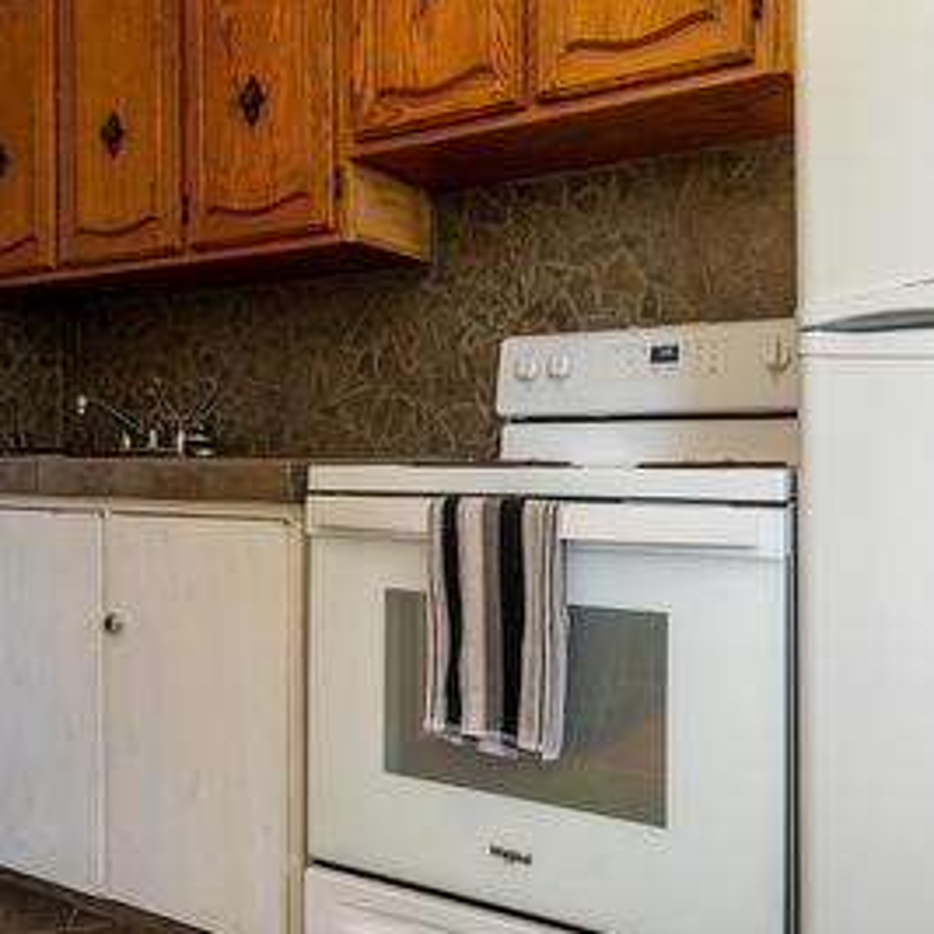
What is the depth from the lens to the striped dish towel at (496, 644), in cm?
124.8
